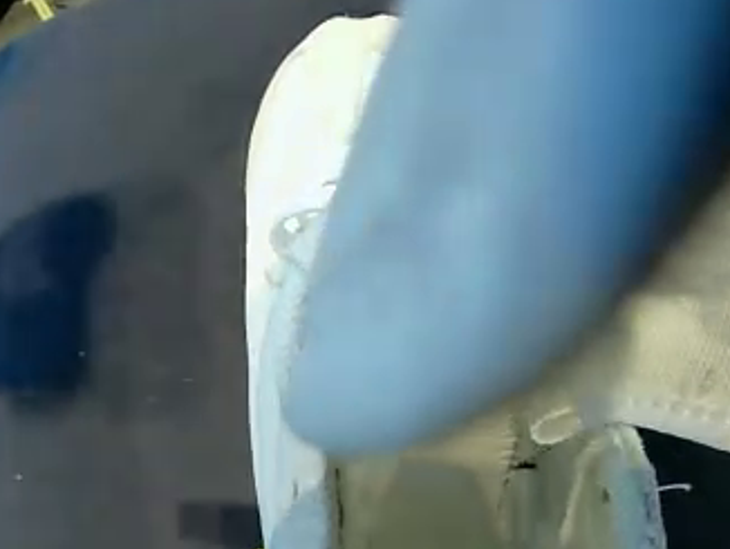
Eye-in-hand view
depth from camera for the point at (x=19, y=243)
Maybe 20.2 centimetres.
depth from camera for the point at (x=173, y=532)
Maybe 15.8 centimetres.
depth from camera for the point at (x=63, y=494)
Maybe 16.5 centimetres.
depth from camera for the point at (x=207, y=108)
Maybe 20.8 centimetres.
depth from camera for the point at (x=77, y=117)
Maybe 21.8 centimetres.
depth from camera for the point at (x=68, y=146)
Maybe 21.3 centimetres.
